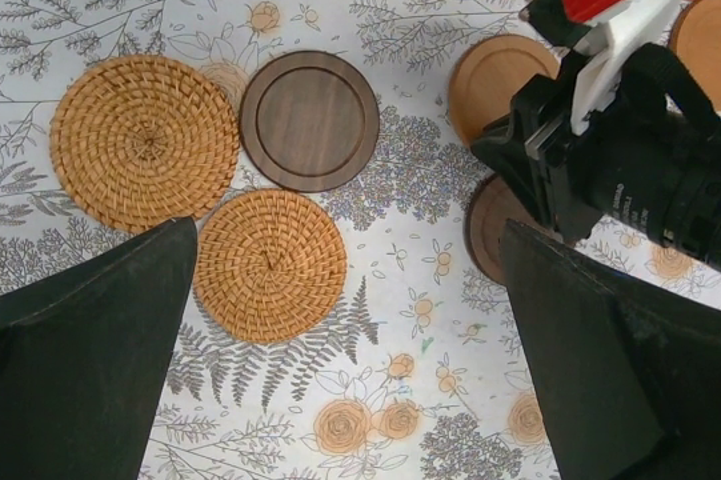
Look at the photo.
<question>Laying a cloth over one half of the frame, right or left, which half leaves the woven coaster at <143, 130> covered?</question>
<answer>left</answer>
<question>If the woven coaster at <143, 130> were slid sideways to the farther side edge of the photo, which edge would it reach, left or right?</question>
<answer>right</answer>
